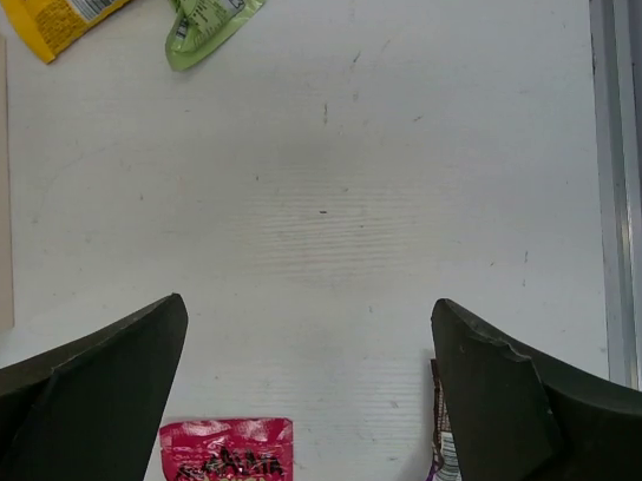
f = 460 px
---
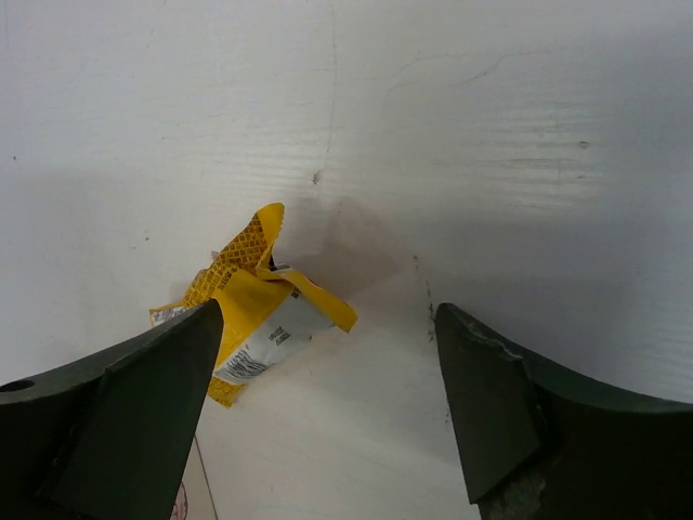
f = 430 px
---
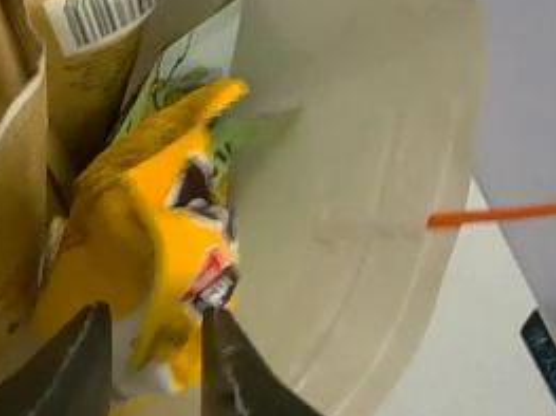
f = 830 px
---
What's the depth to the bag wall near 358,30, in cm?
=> 25.4
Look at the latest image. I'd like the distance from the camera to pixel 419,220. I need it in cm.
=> 23.5
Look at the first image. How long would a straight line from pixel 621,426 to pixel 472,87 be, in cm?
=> 30.7
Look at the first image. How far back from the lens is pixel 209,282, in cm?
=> 31.9
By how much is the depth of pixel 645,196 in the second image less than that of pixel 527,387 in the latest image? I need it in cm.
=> 56.4
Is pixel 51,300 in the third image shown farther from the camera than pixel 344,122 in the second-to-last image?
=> Yes.
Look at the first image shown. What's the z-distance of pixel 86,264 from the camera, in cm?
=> 32.3
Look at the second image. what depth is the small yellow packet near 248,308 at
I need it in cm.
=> 14.4
